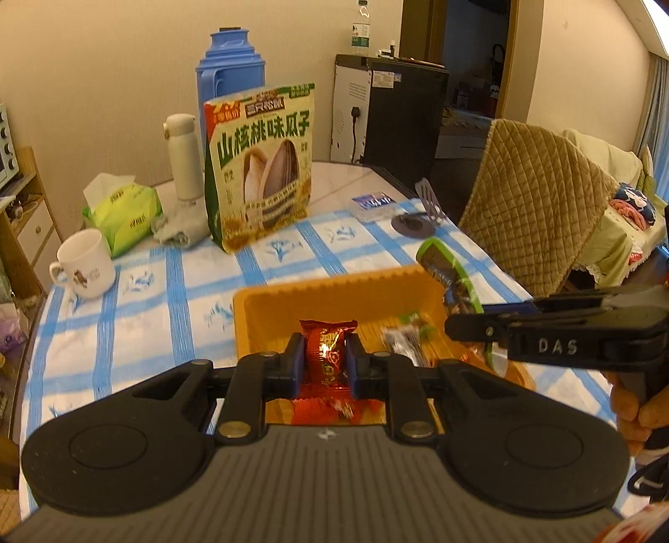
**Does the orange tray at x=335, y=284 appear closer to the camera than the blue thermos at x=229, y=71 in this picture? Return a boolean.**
true

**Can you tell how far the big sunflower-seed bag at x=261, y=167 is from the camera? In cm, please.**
44.7 centimeters

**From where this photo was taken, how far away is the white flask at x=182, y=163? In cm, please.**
57.2 centimeters

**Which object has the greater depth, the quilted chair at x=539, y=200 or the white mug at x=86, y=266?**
the quilted chair

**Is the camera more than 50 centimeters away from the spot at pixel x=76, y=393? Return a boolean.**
false

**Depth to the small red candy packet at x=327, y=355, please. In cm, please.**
13.6 centimeters

